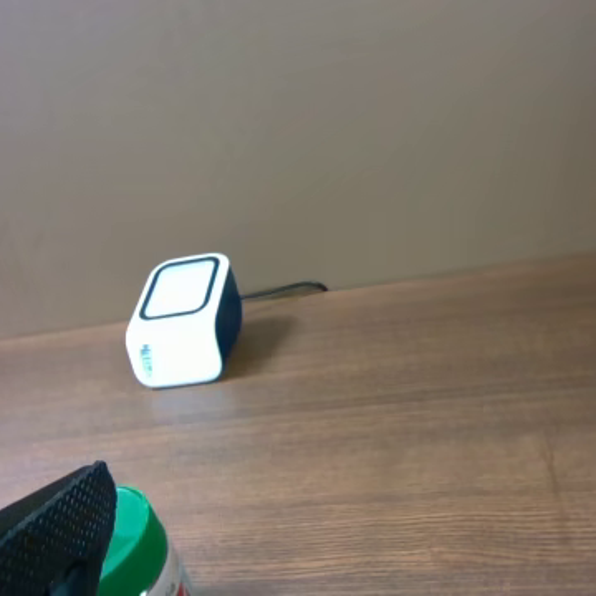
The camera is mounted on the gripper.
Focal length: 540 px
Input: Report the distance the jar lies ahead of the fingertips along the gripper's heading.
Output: Around 8.9 centimetres
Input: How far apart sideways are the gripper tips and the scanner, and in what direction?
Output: Left 17.4 centimetres
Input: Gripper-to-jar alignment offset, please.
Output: Left 10.2 centimetres, then down 11.9 centimetres
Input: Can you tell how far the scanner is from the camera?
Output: Around 49.0 centimetres
